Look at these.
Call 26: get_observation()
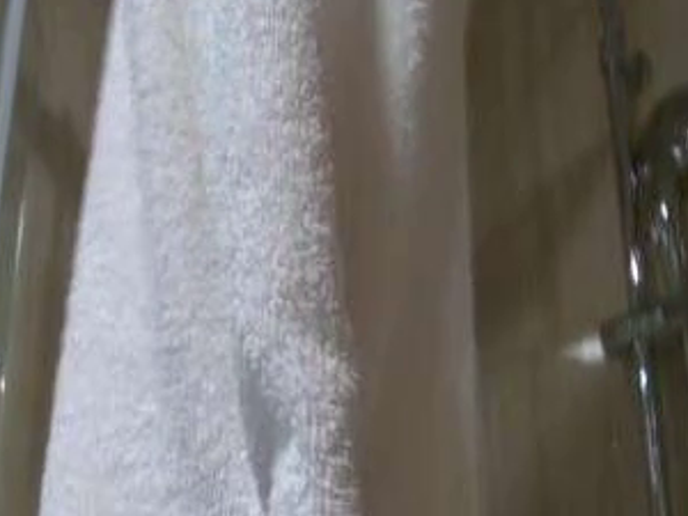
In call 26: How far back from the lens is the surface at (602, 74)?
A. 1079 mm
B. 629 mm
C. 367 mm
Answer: A
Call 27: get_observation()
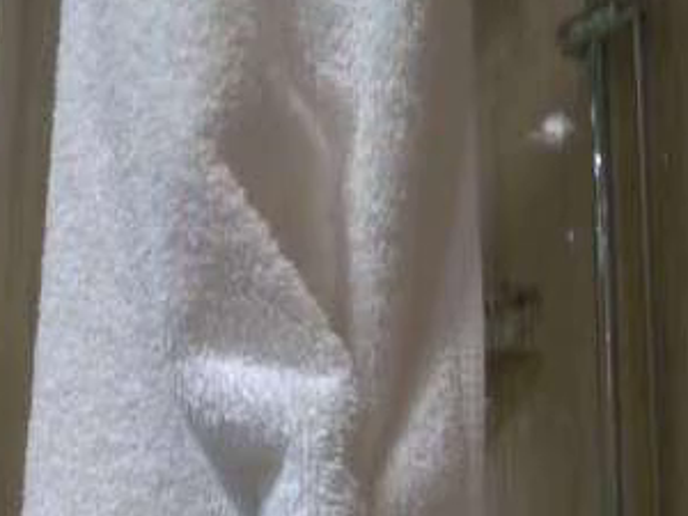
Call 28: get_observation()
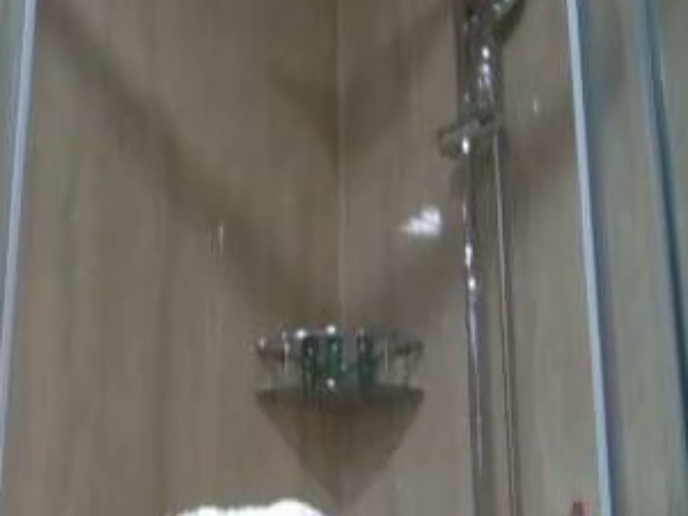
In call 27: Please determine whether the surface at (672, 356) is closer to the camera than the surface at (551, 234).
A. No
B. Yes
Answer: B
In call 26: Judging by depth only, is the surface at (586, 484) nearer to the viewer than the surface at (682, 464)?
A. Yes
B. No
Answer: B
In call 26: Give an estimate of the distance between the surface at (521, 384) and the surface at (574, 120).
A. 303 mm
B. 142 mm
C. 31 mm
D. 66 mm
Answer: A
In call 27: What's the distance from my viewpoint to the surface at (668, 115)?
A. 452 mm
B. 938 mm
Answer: B
